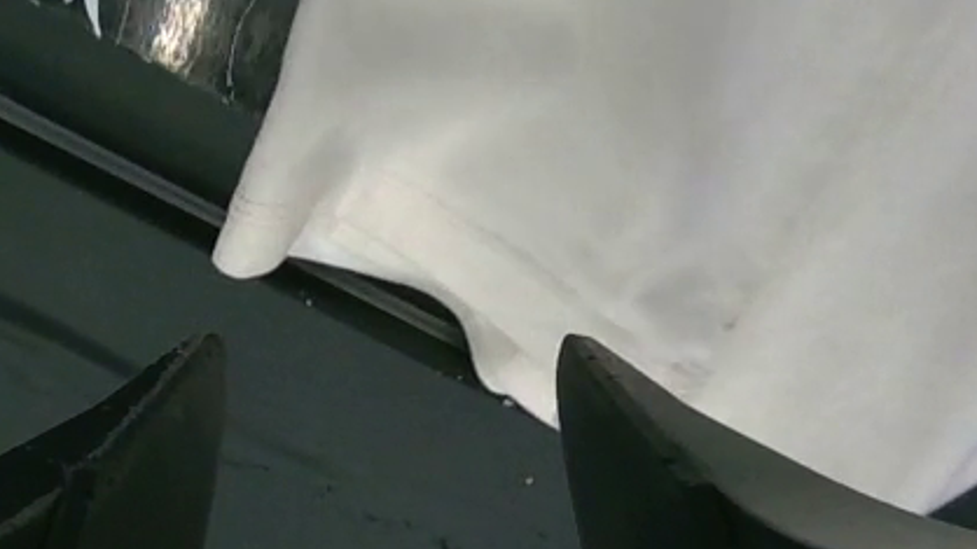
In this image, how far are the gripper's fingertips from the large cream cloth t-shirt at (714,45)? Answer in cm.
About 10 centimetres.
